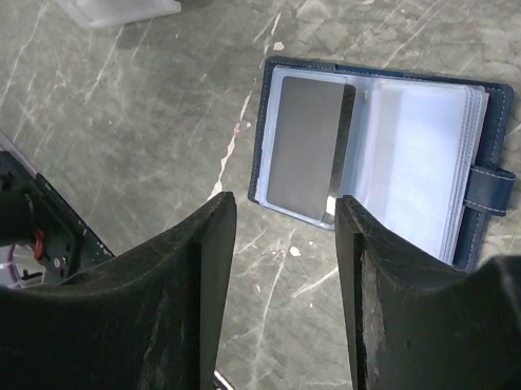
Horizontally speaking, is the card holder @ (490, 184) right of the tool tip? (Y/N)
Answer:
Y
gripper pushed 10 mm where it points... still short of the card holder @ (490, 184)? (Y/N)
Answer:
Y
